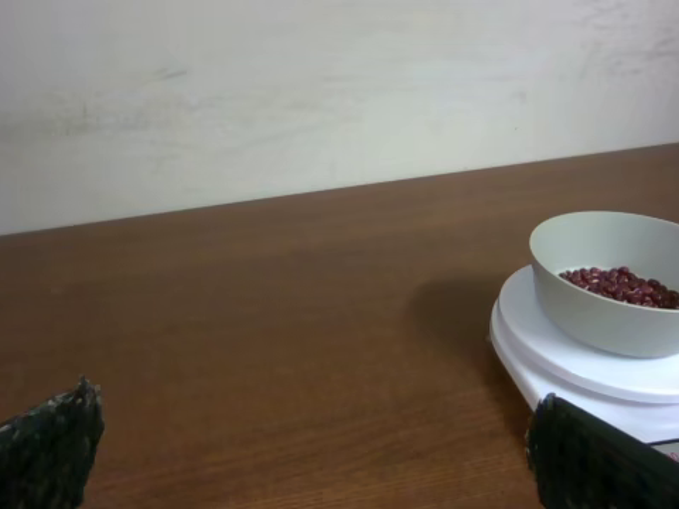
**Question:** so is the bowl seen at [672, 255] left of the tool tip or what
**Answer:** No.

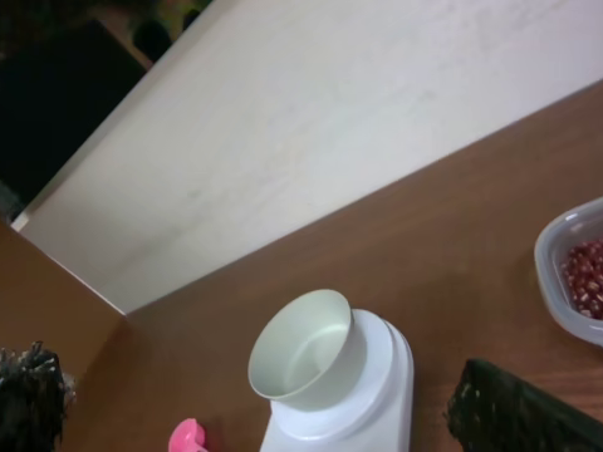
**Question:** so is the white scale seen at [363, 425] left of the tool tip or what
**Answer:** No.

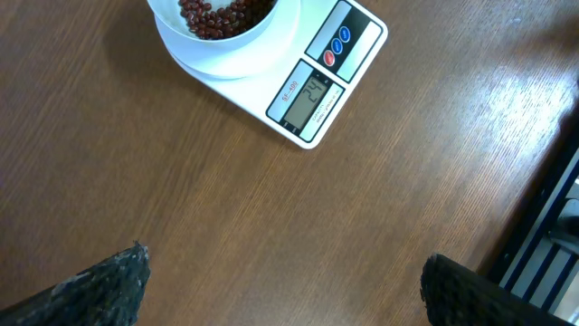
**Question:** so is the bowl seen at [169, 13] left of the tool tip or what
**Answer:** Yes.

